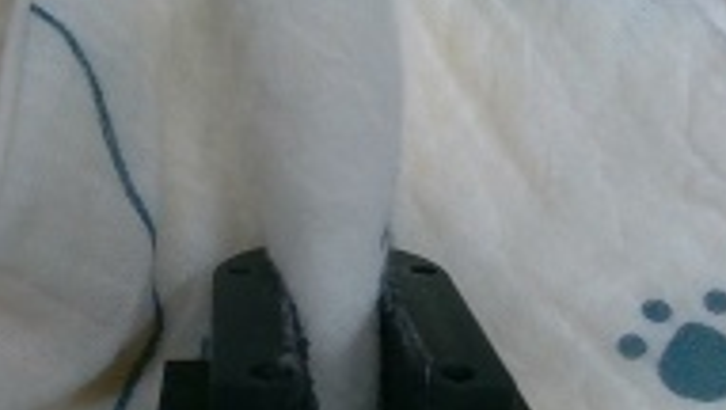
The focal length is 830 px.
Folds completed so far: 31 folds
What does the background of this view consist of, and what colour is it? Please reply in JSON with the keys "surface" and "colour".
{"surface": "fabric", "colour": "off-white"}
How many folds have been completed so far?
31 folds
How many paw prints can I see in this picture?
One
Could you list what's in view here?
White fabric with blue markings, black gripper jaws
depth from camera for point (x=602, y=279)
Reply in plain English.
Depth: 4.8 inches.
